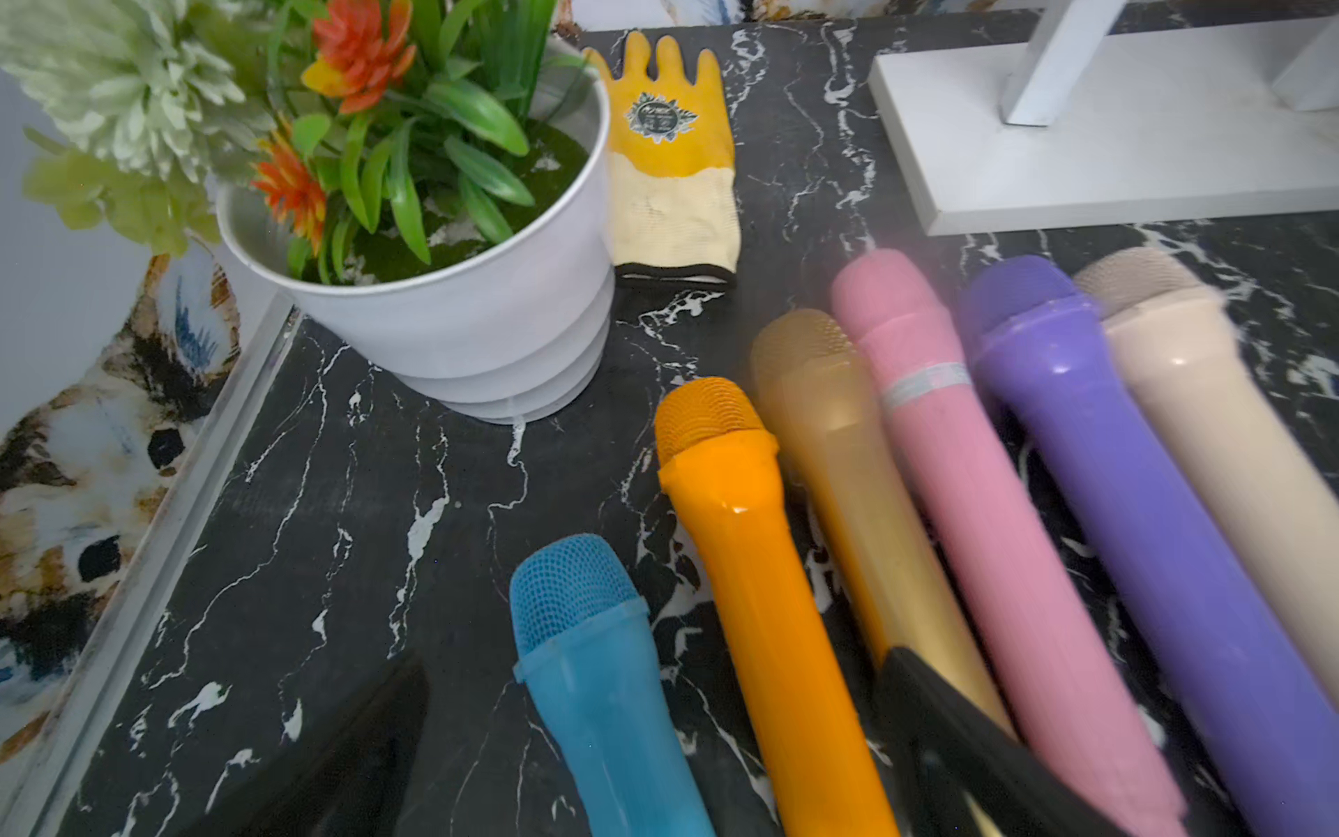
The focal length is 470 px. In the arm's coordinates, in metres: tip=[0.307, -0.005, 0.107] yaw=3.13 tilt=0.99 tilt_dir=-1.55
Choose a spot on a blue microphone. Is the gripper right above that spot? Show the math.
Blue microphone: pixel (601, 688)
Where the gripper would land: (667, 684)
Offset right in the picture ≈ -0.020 m
Offset up in the picture ≈ -0.001 m
Picture right, in the arm's axes = (cos(yaw), sin(yaw)) = (cos(3.13), sin(3.13)) = (-1.000, 0.012)
Picture up, in the arm's axes = (-sin(yaw), cos(yaw)) = (-0.012, -1.000)
Move = offset right × picture right + offset up × picture up = -0.020 × (-1.000, 0.012) + (-0.001) × (-0.012, -1.000) = (0.020, 0.001) m
Goal = tip + move = (0.307, -0.005) + (0.020, 0.001) = (0.327, -0.004) m
Distance to move = √(0.020² + 0.001²) = 0.02002 m
Lined up (within 0.02 m)? 0.02002 ≥ 0.02, so no
